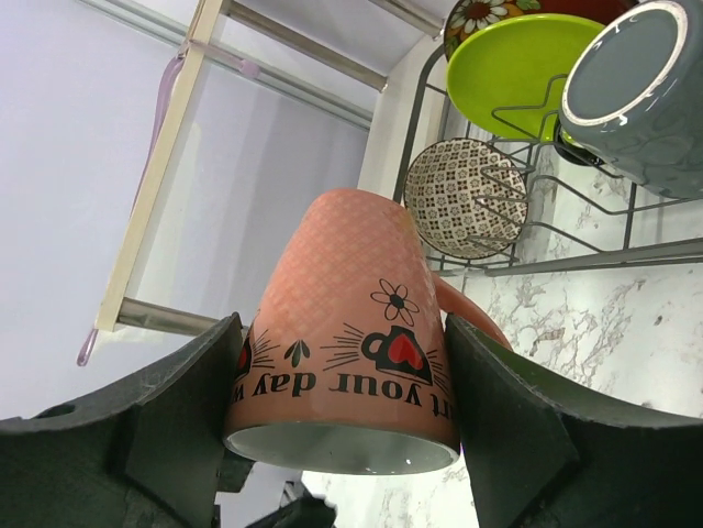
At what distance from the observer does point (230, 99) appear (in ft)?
2.586

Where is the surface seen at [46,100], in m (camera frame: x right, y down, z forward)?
(-0.482, -0.262, 0.676)

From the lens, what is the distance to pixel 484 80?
356 millimetres

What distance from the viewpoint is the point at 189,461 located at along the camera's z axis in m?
0.097

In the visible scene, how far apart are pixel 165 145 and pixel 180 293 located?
387 millimetres

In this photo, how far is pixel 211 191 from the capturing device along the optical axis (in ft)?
2.524

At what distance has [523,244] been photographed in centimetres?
42.1

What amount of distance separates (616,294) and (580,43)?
0.181 meters

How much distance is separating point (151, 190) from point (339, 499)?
48.3 cm

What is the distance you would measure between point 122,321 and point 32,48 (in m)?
0.572

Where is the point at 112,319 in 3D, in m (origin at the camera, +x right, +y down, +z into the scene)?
(-0.207, 0.048, 0.372)

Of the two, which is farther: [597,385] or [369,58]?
[369,58]

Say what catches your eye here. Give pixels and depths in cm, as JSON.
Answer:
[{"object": "dark grey mug", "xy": [643, 100], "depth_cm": 21.8}, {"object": "orange-red cup", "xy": [339, 286], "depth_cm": 12.1}]

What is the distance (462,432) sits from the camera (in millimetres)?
125

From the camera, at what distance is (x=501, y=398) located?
9.4cm

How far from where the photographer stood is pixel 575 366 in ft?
1.096

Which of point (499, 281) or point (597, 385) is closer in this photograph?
point (597, 385)

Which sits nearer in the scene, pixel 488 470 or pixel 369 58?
pixel 488 470
